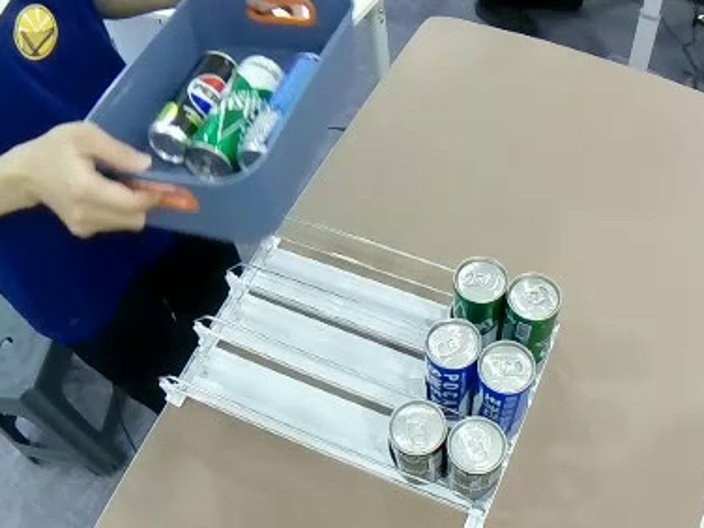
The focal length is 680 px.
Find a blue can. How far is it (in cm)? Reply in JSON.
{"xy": [452, 343], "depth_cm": 60.1}
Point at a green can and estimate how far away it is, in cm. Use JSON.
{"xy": [534, 300], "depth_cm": 61.3}
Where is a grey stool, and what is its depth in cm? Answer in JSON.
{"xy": [10, 371], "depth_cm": 132.2}
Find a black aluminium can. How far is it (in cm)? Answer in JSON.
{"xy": [169, 137], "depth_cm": 57.9}
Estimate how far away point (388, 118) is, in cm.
91.5
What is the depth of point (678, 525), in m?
0.650
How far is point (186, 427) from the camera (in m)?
0.733
